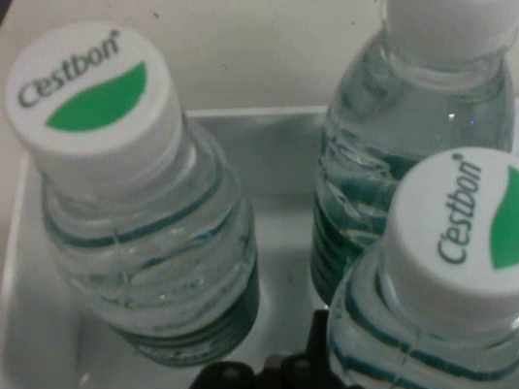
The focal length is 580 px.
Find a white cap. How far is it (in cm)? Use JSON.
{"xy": [93, 109], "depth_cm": 11.8}
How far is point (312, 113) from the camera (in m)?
0.26
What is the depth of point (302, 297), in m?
0.30
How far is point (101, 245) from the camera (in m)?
0.15
